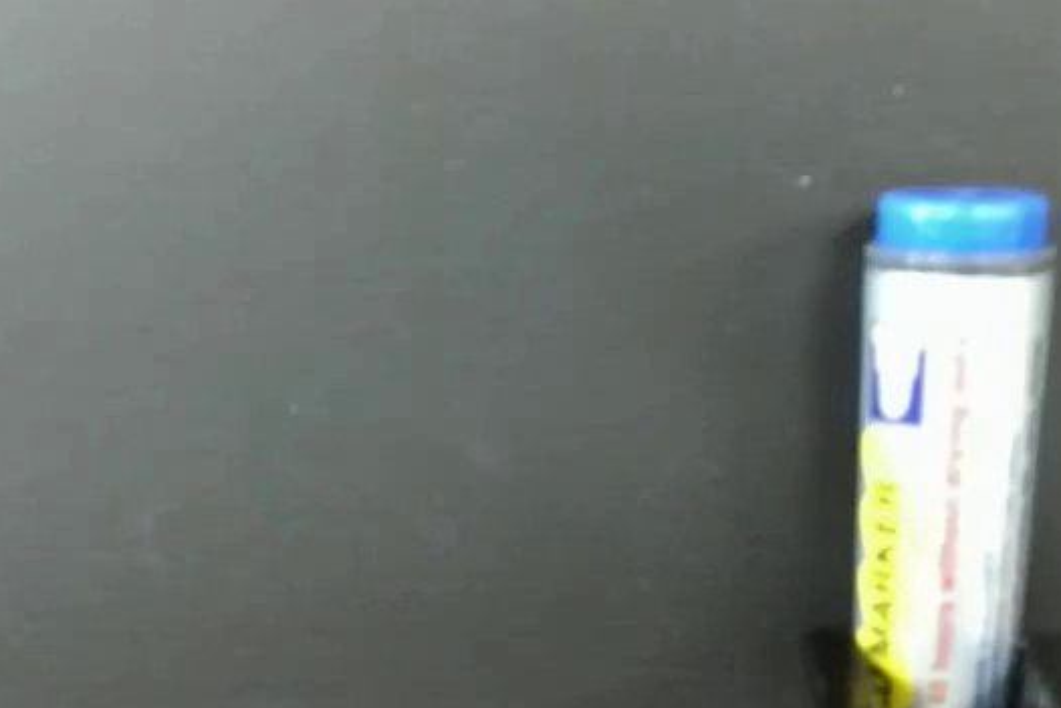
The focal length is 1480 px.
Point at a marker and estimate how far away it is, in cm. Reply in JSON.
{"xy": [957, 464], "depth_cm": 15.3}
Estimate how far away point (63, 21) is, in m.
0.153
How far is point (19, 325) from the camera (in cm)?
16.3
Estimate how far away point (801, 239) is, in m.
0.164
